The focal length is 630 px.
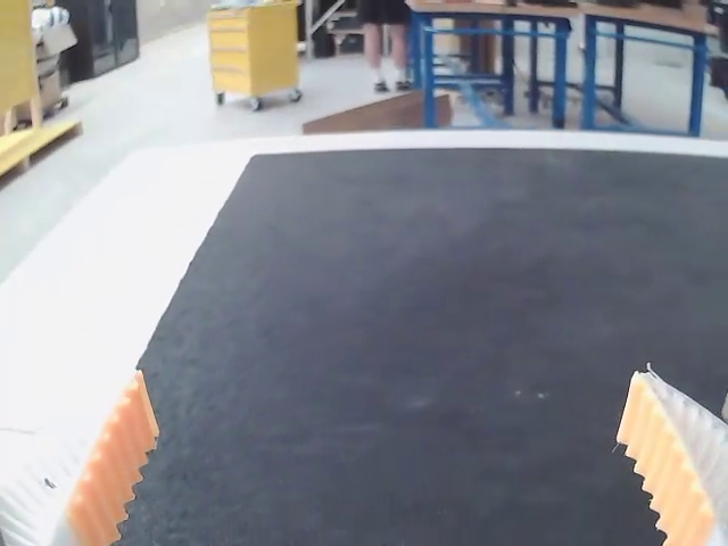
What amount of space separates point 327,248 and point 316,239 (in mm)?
29

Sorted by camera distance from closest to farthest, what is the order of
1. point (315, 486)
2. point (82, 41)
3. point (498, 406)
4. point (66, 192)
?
point (315, 486) → point (498, 406) → point (66, 192) → point (82, 41)

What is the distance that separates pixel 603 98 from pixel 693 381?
4.128 metres

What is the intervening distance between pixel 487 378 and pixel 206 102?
480.8 centimetres

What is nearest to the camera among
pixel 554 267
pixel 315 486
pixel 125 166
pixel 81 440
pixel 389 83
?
pixel 81 440

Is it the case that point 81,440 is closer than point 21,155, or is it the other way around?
point 81,440

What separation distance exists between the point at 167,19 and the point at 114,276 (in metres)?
8.484

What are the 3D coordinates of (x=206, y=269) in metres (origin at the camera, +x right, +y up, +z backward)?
(-0.187, 0.016, -0.610)

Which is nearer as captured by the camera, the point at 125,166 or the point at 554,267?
the point at 554,267

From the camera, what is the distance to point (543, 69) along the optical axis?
15.650 feet

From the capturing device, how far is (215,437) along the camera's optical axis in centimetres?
39.0

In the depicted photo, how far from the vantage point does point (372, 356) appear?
0.473m

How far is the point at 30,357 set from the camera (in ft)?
1.599

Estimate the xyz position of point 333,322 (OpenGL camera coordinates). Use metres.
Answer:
(-0.048, -0.031, -0.515)

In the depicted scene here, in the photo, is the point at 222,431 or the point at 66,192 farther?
the point at 66,192

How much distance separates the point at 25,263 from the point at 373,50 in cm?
452.5

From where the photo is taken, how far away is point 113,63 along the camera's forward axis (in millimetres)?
6598

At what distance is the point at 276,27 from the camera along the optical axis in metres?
4.133

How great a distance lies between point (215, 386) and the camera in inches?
17.32

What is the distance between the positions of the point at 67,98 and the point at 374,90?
3.201 metres

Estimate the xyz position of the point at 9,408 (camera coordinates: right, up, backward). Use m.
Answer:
(-0.321, -0.105, -0.423)

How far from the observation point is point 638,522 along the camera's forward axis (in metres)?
0.313

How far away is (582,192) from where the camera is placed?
77.6 centimetres
